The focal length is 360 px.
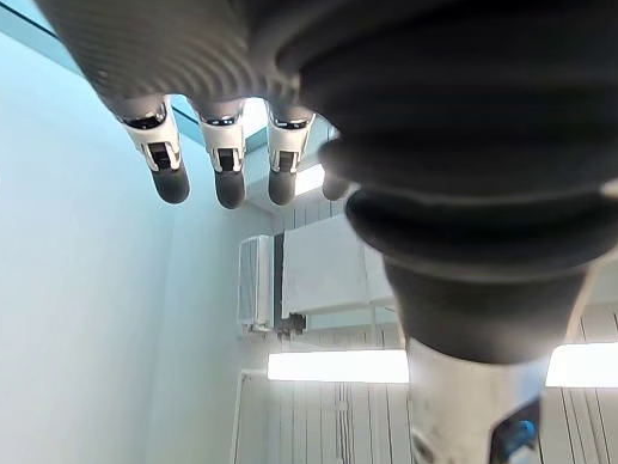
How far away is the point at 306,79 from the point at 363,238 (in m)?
0.03

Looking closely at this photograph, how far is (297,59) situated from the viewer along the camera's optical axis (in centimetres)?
6.2

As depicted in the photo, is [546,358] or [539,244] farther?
[546,358]

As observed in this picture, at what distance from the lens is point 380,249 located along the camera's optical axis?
73 millimetres

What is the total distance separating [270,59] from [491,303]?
0.06 m

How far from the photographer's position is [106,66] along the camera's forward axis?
3.31 inches

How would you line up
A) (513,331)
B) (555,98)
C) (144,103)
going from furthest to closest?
(144,103)
(513,331)
(555,98)

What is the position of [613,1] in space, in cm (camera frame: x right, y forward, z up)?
(4.0, 4.7, 3.0)

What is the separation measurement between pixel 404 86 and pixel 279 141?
11.5 cm

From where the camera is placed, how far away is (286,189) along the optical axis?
0.619 feet

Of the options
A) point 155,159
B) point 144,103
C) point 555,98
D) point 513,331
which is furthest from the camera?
point 155,159

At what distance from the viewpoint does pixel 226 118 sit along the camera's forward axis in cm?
13.5

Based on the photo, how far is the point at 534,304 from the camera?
0.07 meters

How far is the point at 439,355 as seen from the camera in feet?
0.28

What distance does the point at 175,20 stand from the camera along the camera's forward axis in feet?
0.21

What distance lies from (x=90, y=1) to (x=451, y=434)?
123mm

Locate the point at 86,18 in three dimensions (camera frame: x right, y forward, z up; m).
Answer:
(-0.041, 0.067, 0.039)

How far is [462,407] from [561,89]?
0.245 ft

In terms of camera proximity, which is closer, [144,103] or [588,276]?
[588,276]

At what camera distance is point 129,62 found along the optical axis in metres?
0.08

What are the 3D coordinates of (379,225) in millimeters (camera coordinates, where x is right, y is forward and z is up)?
(13, 69, 1)

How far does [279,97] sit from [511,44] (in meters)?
0.04

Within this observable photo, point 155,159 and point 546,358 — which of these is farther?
point 155,159
